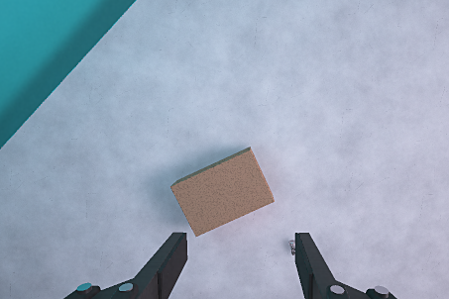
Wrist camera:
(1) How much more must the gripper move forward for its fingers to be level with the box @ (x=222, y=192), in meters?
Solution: 0.228 m ahead.
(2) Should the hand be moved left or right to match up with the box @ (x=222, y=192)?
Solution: Going by the photo, left.
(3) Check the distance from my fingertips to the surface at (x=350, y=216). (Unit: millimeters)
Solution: I estimate 329 mm.
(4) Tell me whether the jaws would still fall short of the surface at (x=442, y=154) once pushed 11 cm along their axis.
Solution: yes
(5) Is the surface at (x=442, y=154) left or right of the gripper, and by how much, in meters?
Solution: About 0.300 m right, I think.
